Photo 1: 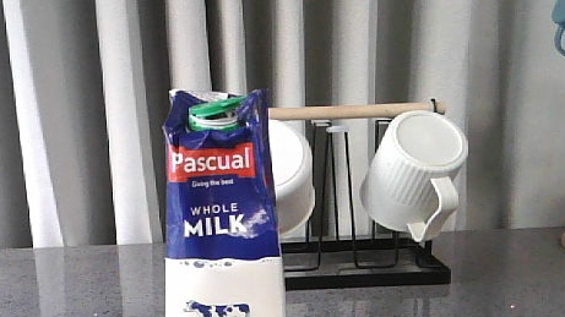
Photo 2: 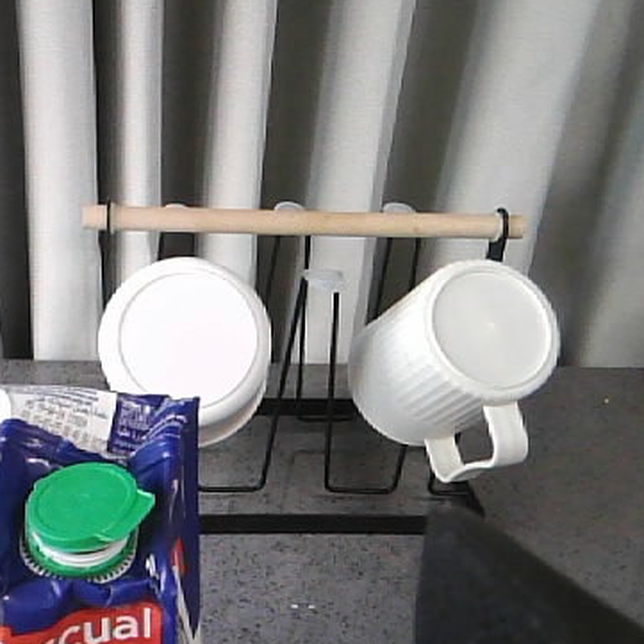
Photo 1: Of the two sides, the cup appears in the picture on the right.
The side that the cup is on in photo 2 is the right.
